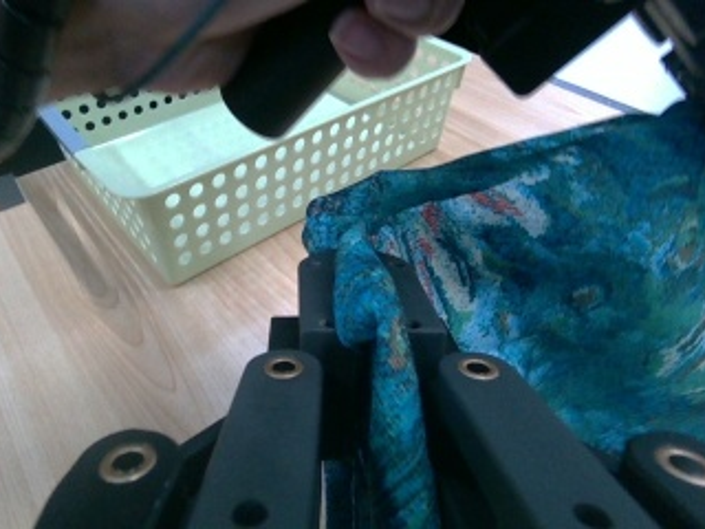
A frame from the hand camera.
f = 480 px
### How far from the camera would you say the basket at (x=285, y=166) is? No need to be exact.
approx. 30 cm

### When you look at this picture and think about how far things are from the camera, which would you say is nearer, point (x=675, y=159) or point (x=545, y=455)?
point (x=545, y=455)

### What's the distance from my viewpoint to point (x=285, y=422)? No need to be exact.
approx. 6 cm

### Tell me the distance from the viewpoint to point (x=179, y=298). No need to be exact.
approx. 29 cm

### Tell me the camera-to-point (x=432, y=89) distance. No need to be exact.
approx. 36 cm

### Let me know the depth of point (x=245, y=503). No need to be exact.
approx. 5 cm

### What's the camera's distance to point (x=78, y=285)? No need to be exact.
approx. 30 cm

